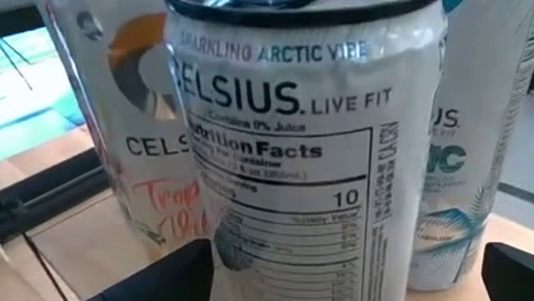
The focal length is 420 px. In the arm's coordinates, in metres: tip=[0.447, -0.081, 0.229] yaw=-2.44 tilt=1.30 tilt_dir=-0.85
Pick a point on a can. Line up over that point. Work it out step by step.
Can: at (305, 173)
Going straight down, the gripper lands at: (359, 255)
Error right in the image ≈ -0.011 m
Error up in the image ≈ -0.016 m (measured in the arm's xy plane; from this camera angle, the point appears above the landing spot)
Image right, in the arm's axes = (cos(yaw), sin(yaw)) = (cos(-2.44), sin(-2.44)) = (-0.764, -0.645)
Image up, in the arm's axes = (-sin(yaw), cos(yaw)) = (0.645, -0.764)
Move = error right × image right + error up × image up = -0.011 × (-0.764, -0.645) + (-0.016) × (0.645, -0.764) = (-0.002, 0.019) m
New position = tip + move = (0.447, -0.081) + (-0.002, 0.019) = (0.445, -0.062) m
Length of the move = √((-0.002)² + 0.019²) = 0.019 m
Lined up before moving (within 0.02 m)? 0.019 < 0.02, so yes
